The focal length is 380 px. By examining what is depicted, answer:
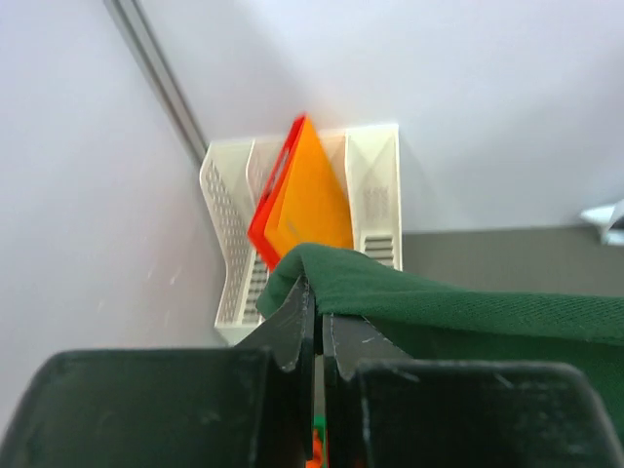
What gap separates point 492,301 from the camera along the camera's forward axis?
107 mm

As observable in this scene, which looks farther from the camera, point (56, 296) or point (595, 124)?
point (595, 124)

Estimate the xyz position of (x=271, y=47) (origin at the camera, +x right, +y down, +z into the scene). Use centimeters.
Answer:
(-6.3, -26.1, 52.7)

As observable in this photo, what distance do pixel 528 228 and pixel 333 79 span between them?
0.511 metres

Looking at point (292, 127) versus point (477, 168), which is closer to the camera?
point (292, 127)

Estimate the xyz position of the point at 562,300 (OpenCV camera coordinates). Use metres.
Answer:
(0.069, 0.019, 0.106)

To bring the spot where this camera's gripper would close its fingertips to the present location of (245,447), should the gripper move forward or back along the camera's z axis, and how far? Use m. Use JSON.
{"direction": "back", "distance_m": 0.117}

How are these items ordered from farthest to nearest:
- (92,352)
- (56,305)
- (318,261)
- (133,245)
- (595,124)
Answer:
(595,124), (133,245), (56,305), (318,261), (92,352)

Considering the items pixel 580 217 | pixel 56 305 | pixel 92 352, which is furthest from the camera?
pixel 580 217

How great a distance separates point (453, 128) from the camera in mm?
608

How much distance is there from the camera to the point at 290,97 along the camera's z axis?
58.9cm

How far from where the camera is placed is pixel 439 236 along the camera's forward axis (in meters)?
0.801

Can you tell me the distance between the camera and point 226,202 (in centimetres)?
72.6

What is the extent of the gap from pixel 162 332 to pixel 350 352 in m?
0.555

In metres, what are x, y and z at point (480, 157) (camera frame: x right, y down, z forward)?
(0.280, -0.132, 0.650)

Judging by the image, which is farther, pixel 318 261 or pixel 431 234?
pixel 431 234

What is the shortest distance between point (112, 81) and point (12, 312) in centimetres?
29.7

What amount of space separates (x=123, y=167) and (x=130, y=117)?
7.1cm

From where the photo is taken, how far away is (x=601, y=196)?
0.693 meters

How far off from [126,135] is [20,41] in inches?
5.94

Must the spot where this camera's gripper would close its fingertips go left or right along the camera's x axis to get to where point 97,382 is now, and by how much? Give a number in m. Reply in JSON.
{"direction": "left", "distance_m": 0.020}

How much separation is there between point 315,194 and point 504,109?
0.315m

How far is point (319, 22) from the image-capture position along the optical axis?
496mm

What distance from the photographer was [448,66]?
0.530 m

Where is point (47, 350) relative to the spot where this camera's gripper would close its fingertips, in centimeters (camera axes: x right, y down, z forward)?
(-27.0, 9.6, 22.6)

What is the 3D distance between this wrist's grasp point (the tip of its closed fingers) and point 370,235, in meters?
0.687

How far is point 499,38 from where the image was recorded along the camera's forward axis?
49.3cm
